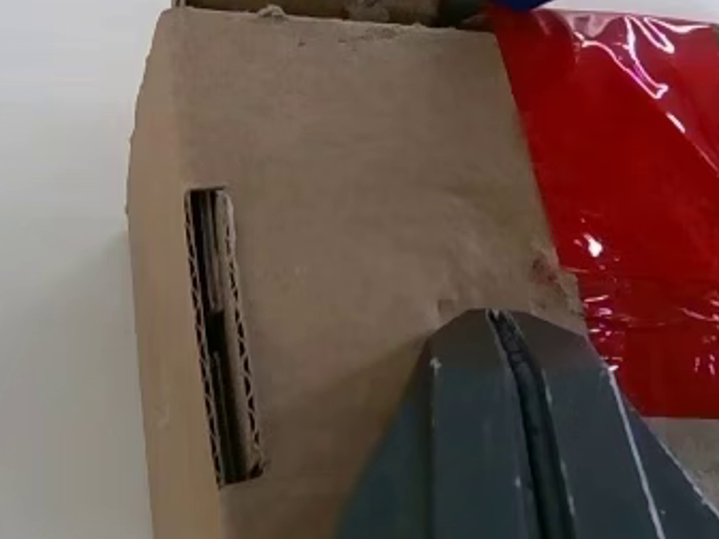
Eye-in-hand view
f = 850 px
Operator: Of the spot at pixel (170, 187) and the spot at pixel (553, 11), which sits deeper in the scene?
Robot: spot at pixel (553, 11)
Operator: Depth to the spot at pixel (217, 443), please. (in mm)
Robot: 88
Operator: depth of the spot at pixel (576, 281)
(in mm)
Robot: 108
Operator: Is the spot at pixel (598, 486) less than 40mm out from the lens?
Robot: no
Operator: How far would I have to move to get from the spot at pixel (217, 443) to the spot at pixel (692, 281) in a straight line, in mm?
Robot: 68
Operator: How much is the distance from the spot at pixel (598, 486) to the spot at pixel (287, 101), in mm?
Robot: 66
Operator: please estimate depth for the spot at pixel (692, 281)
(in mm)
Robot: 113
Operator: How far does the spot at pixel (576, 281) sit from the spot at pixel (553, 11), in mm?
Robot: 46
